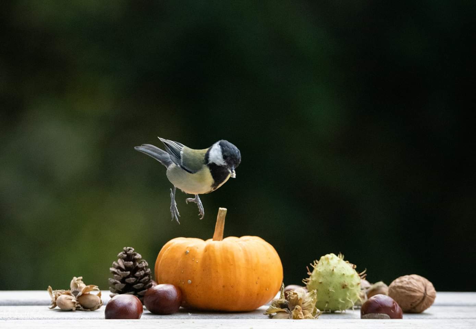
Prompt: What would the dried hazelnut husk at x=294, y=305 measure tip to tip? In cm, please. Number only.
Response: 4.1

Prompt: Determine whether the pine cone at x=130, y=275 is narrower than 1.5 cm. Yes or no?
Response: No

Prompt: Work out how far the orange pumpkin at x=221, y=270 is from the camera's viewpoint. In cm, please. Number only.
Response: 77.4

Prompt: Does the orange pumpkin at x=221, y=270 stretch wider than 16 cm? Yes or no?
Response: No

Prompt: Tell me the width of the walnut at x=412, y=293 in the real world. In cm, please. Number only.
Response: 3.5

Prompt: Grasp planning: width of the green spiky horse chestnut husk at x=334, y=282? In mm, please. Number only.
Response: 51

